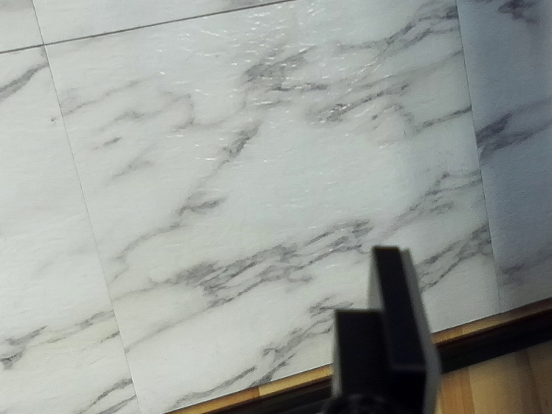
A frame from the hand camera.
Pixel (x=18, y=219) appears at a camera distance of 0.538 m.
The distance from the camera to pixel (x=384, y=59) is 0.593 m.
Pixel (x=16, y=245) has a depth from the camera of 0.539 m.
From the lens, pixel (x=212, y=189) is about 0.570 m away.
